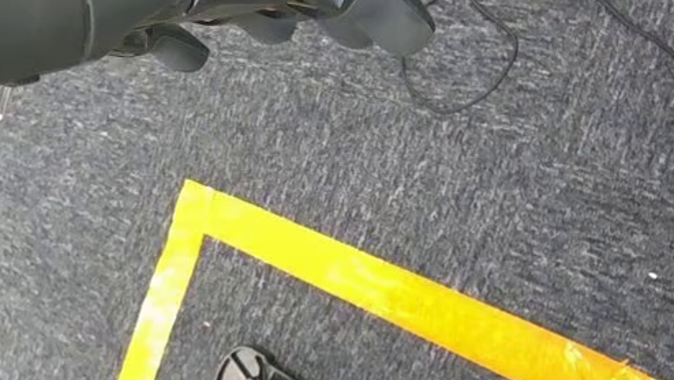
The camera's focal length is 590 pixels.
**Question:** For the spot at pixel [90, 263] and the spot at pixel [464, 377], whose distance to the camera is larger?
**Answer:** the spot at pixel [90, 263]

**Question:** I'd like to know the distance between the spot at pixel [198, 262] and the spot at pixel [461, 2].
**Answer:** 42.4 cm

**Question:** What depth does the camera see the spot at pixel [461, 2] at?
**Answer:** 62.4 cm

**Question:** Find out if the spot at pixel [326, 282] is farther than 200 cm from the camera
Answer yes or no.
**Answer:** no

**Question:** Tell me the distance between the camera and the spot at pixel [198, 262].
**Answer:** 72.1 cm

